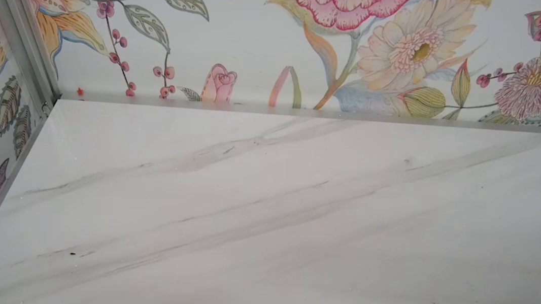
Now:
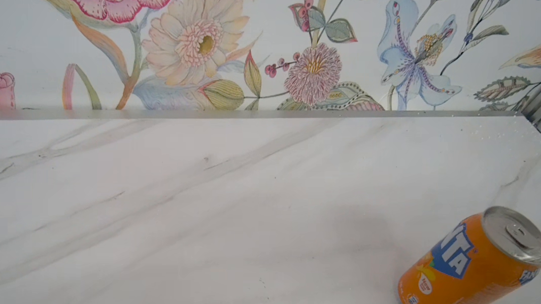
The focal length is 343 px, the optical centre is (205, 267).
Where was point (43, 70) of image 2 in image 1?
[263, 71]
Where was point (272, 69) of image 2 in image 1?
[485, 79]
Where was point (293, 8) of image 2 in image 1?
[530, 16]
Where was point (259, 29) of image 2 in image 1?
[484, 37]
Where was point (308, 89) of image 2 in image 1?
[521, 102]
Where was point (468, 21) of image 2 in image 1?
out of view
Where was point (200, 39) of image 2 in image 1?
[417, 47]
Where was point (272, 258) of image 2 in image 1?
[480, 264]
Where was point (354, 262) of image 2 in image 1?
out of view
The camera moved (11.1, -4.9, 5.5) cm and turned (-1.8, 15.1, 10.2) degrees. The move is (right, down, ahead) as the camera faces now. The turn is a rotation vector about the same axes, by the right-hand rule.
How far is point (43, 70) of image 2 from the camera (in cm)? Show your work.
Same point in image 1: (263, 71)
Lens distortion: small, but non-square pixels can throw off triangulation
Depth ≈ 44.4 cm
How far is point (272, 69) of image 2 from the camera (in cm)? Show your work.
Same point in image 1: (485, 79)
Lens distortion: small, but non-square pixels can throw off triangulation
Depth ≈ 50.9 cm
